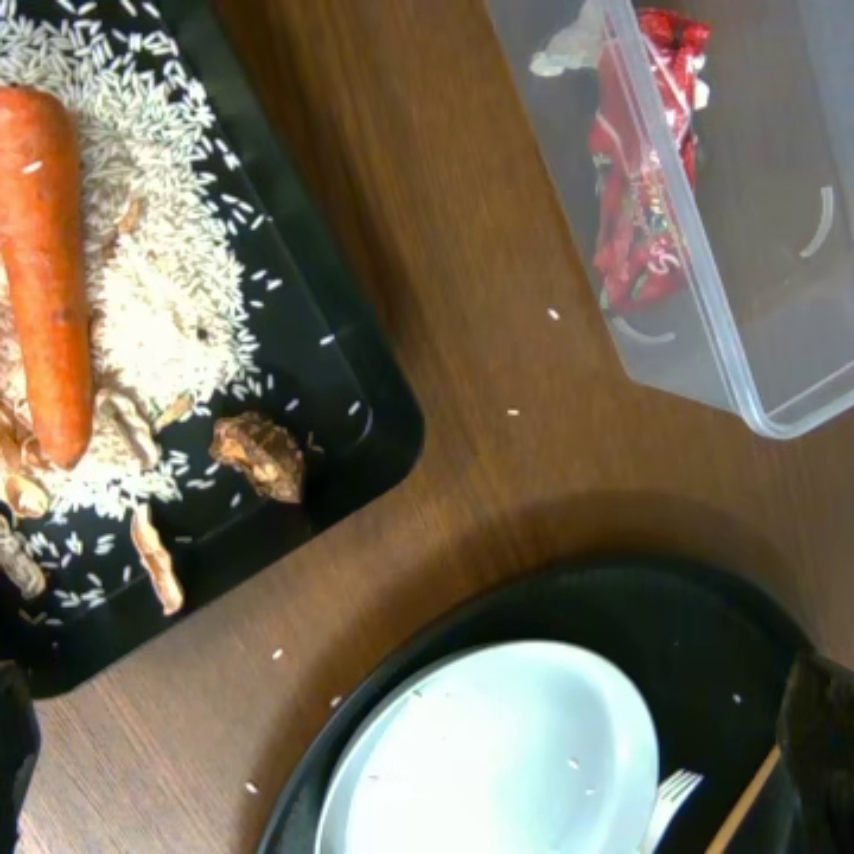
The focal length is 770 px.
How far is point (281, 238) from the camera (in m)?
0.307
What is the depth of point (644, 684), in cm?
41.8
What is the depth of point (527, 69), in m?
0.325
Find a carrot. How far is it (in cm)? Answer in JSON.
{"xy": [24, 126], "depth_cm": 24.9}
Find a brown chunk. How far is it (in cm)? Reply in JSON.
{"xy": [257, 449], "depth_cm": 30.7}
